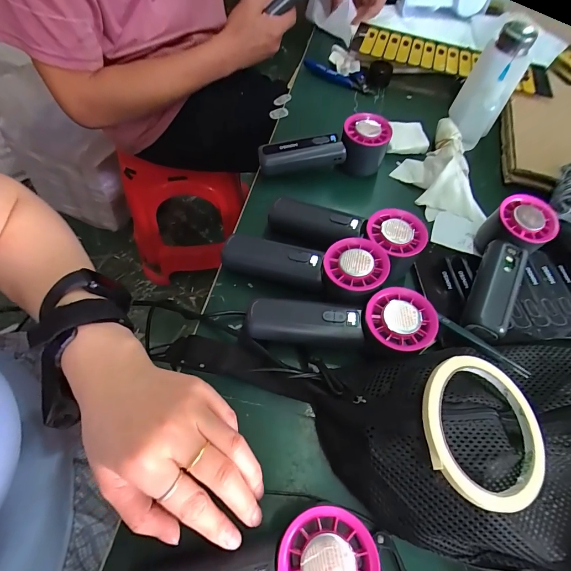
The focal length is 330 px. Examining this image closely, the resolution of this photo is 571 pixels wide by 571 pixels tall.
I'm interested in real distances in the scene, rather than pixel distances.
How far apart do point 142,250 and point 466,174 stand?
84.7 cm

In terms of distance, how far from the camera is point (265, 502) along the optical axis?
243mm

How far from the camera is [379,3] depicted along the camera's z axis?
61.6cm

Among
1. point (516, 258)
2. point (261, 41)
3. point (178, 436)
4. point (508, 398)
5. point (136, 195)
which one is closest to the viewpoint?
point (178, 436)

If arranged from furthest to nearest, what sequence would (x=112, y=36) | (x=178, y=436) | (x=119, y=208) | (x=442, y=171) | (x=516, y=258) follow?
(x=119, y=208), (x=112, y=36), (x=442, y=171), (x=516, y=258), (x=178, y=436)

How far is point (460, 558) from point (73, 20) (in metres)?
0.707

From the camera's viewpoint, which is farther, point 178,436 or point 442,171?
point 442,171

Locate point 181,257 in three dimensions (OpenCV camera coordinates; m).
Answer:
(-0.322, -0.086, 1.043)

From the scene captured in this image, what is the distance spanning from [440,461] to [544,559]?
0.359ft

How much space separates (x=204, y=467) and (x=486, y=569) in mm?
215

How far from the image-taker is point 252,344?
0.295m

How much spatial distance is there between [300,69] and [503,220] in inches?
15.93

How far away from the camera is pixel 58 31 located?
444 millimetres

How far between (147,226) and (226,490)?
0.846 meters

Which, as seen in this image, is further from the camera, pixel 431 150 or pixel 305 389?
pixel 431 150

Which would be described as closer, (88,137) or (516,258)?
(516,258)

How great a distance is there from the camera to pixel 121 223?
1.167 metres

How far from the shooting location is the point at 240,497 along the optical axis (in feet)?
0.643

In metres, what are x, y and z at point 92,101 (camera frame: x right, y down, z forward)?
(-0.301, -0.287, 0.527)

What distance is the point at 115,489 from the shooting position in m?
0.202

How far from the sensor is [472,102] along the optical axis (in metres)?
0.440

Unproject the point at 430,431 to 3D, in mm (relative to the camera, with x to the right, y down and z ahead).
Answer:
(92, 92, 209)

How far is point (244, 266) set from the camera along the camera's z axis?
0.326 meters
